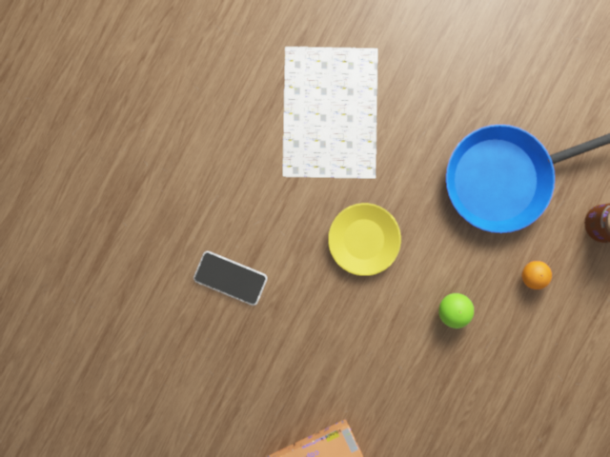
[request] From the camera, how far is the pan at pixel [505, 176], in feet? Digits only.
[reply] 5.4
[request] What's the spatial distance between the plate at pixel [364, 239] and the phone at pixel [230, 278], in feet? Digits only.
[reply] 1.0
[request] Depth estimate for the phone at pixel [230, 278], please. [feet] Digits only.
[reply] 5.4
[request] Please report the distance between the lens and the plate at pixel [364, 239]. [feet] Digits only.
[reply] 5.4
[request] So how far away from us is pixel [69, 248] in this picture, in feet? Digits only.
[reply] 5.4
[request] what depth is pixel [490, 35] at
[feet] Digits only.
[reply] 5.4
